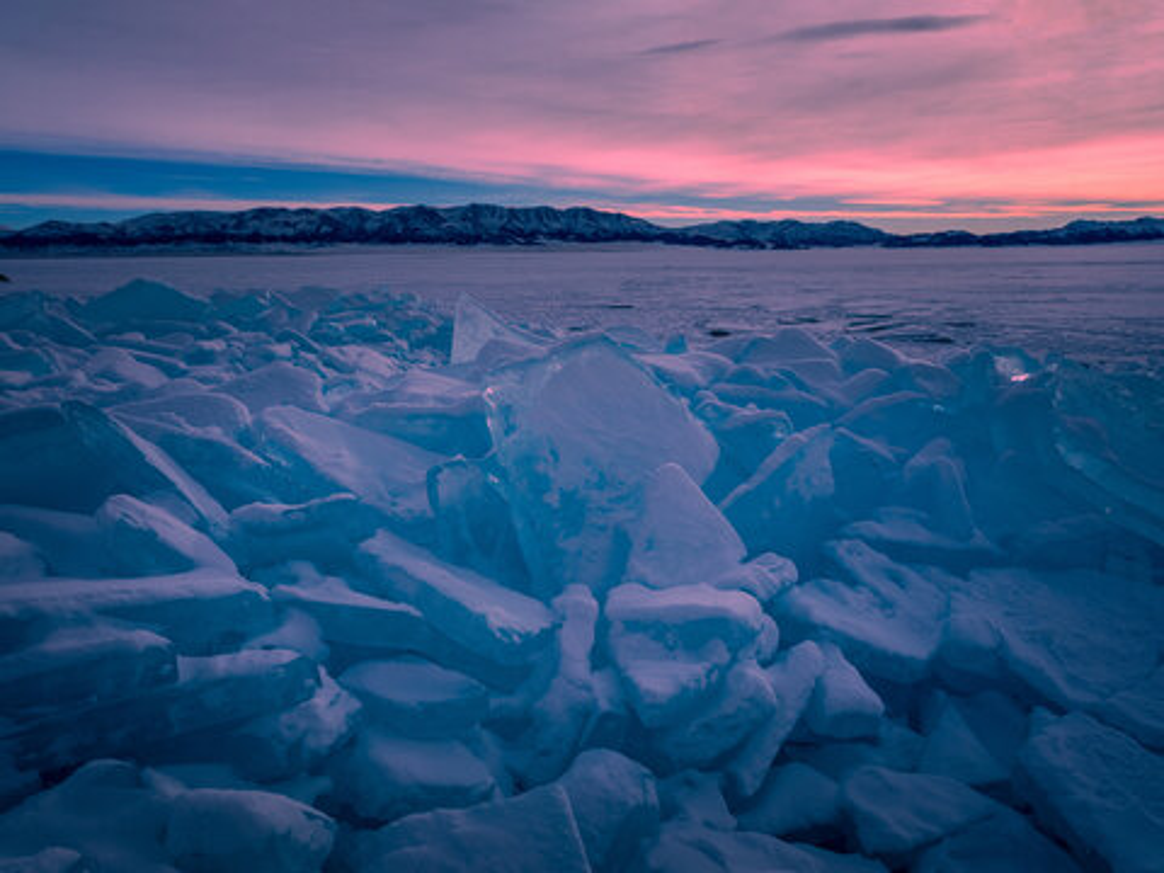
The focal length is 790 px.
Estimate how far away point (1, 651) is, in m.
1.417
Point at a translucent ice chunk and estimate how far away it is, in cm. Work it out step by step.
Pixel: (585, 457)
Opposite edges: (551, 595), (609, 343)
Apparent span = √((609 − 551)² + (595 − 343)²) = 259 px
True span ≈ 75.0 cm
Distance from the camera = focal length × true span ÷ apparent span = 790 × 75.0 ÷ 259 = 228.8 cm
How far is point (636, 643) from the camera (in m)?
1.805
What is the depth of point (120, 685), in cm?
144.6
